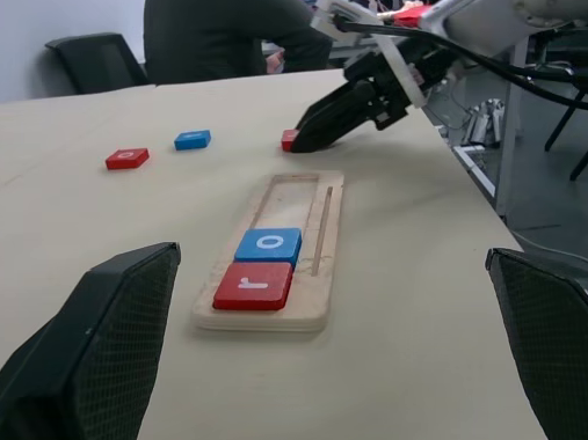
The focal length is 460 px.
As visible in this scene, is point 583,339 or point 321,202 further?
point 321,202

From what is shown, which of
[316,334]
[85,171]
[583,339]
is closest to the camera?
[583,339]

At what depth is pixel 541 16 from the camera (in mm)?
298

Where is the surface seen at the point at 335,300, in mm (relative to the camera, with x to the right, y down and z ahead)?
(18, 35, 198)

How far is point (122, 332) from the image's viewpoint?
0.070 metres

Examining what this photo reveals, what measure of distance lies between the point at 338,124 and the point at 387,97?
0.043 metres

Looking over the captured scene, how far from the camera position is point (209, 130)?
456 mm

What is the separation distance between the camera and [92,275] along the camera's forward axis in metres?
0.074

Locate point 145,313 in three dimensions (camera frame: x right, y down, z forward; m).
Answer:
(-0.026, 0.017, 0.081)

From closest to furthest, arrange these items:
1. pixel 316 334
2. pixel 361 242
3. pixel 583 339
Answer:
pixel 583 339, pixel 316 334, pixel 361 242

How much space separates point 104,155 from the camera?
0.446m

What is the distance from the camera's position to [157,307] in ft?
0.287

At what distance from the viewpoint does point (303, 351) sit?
0.172 m

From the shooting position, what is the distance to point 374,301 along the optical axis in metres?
0.194

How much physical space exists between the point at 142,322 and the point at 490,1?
0.321 m

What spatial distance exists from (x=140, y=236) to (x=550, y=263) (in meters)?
0.234

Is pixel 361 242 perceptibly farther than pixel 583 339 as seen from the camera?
Yes

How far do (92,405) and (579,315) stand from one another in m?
0.072

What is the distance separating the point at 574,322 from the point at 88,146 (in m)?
0.501

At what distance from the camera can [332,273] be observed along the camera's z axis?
21.0 cm

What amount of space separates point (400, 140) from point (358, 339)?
245 mm

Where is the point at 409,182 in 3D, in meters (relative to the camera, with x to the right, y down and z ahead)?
(0.077, -0.025, 0.302)

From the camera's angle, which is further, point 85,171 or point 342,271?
point 85,171
